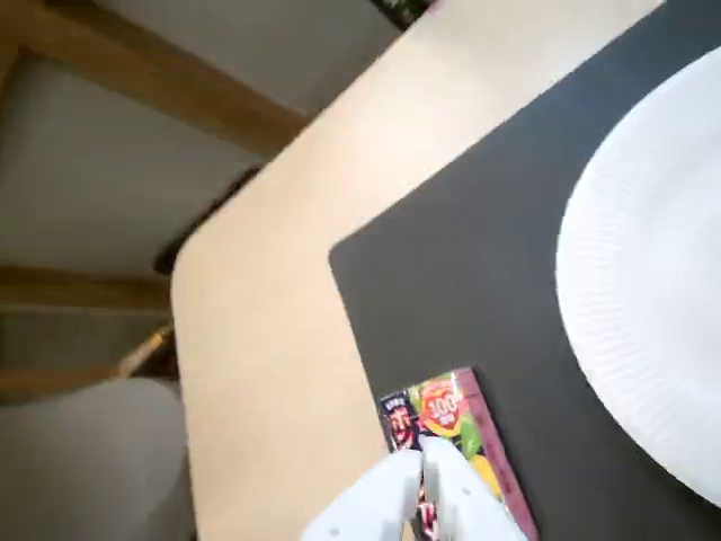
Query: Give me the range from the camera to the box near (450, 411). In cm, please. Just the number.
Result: 21.1
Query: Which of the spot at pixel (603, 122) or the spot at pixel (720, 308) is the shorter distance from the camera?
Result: spot at pixel (720, 308)
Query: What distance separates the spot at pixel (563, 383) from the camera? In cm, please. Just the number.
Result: 19.3
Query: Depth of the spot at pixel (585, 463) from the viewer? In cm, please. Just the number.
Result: 18.4
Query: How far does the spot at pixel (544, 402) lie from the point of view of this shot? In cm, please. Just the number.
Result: 19.7
